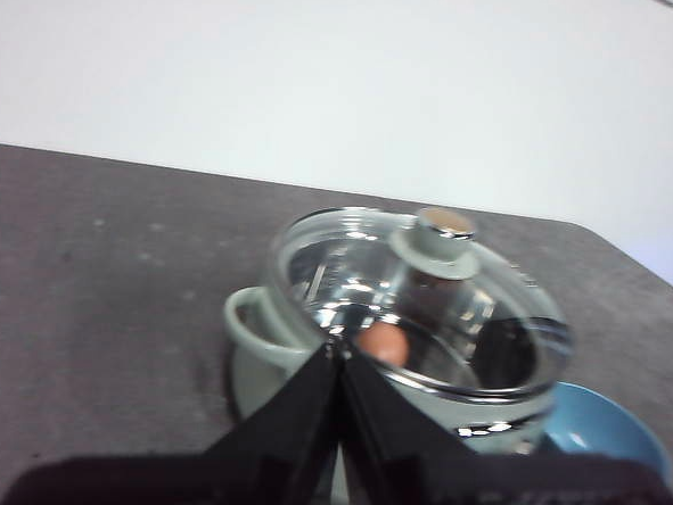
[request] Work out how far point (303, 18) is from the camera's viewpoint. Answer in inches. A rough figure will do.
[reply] 29 inches
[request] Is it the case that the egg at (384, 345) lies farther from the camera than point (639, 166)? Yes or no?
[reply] No
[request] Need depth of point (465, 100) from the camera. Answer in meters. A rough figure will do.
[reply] 0.91 meters
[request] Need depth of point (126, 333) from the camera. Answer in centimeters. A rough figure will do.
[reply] 46 centimeters
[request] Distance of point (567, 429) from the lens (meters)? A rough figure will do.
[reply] 0.49 meters
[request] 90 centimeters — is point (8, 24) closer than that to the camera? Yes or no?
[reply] Yes
